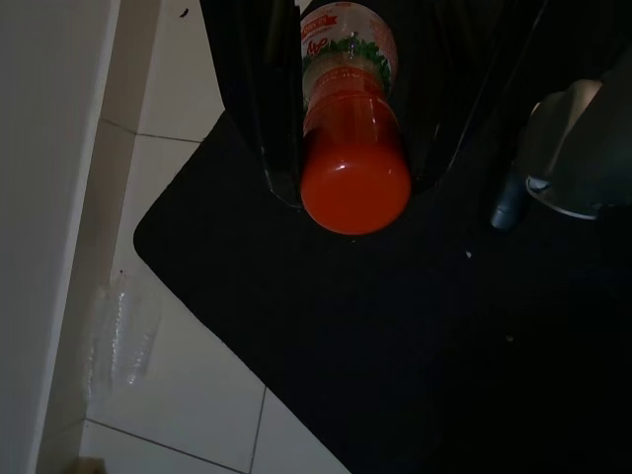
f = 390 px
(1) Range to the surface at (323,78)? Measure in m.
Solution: approx. 0.101 m
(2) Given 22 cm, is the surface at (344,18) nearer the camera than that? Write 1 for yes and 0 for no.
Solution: 1
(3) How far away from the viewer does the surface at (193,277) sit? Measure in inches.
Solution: approx. 28.9 in
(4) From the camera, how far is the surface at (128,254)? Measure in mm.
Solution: approx. 777 mm
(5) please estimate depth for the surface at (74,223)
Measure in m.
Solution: approx. 0.703 m
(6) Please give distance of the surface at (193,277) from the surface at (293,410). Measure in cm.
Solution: approx. 30.1 cm
